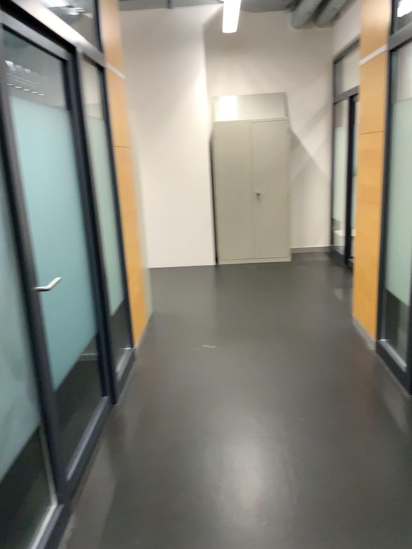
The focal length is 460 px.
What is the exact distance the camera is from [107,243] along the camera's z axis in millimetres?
2834

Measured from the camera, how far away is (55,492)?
189 cm

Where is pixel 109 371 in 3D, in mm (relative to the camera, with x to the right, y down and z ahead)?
(-580, 581, 2780)

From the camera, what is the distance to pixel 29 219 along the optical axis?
67.7 inches

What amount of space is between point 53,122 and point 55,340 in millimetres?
997

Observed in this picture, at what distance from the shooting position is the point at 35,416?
1.82 metres

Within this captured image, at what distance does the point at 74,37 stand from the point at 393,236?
2.34m

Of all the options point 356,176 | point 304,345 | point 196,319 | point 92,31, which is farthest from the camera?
point 196,319

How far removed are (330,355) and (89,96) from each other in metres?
2.46

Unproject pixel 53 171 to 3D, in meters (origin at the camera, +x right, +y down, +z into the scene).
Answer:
(-0.68, -0.45, 2.03)

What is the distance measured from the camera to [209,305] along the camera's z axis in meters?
4.55

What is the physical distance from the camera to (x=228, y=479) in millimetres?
2173

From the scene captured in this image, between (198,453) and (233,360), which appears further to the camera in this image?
(233,360)

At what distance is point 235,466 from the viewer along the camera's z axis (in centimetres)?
226

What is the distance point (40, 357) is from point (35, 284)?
28 centimetres

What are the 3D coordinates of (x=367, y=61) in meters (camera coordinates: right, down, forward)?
(1.04, -1.37, 2.94)

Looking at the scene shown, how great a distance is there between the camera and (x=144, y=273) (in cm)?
391

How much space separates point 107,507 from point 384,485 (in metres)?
1.24

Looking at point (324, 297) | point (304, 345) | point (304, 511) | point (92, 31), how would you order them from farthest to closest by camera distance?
point (324, 297) → point (304, 345) → point (92, 31) → point (304, 511)

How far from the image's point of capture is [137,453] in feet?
7.83

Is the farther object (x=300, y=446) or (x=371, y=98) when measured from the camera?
(x=371, y=98)

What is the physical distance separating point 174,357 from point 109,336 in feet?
2.75

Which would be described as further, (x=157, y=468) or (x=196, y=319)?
(x=196, y=319)
